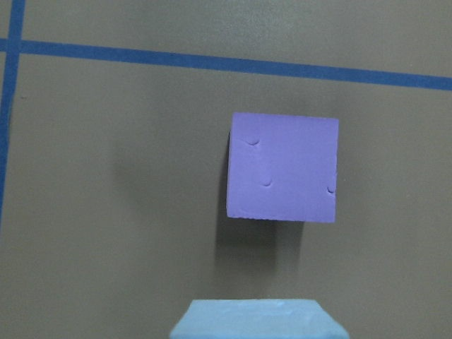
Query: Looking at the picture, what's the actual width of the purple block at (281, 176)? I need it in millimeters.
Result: 61 mm
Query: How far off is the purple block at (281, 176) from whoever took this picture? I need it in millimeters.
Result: 184 mm
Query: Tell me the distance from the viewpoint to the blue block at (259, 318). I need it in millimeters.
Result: 134 mm
